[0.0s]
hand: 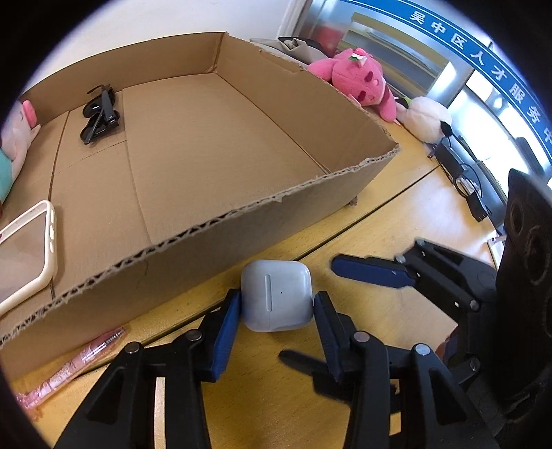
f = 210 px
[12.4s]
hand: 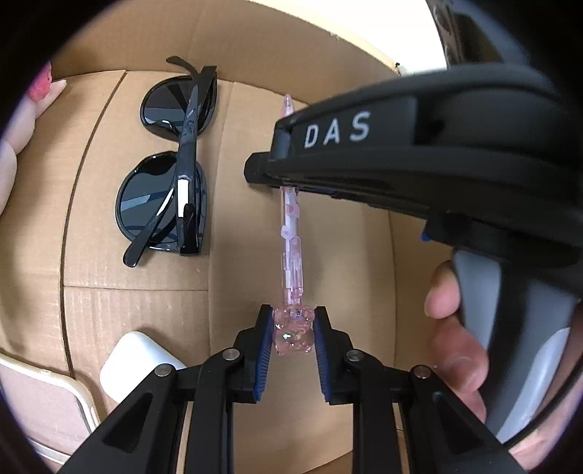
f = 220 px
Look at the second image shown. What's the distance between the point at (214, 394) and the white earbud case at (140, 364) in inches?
About 2.3 inches.
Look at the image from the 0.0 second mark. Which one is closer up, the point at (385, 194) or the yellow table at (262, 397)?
The yellow table at (262, 397).
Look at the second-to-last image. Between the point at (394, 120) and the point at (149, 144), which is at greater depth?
The point at (394, 120).
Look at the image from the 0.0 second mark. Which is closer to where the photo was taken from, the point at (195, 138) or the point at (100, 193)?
The point at (100, 193).
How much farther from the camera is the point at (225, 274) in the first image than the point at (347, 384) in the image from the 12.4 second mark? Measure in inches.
2.3 inches.
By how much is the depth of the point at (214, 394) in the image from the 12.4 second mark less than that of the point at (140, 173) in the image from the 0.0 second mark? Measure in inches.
3.2 inches.
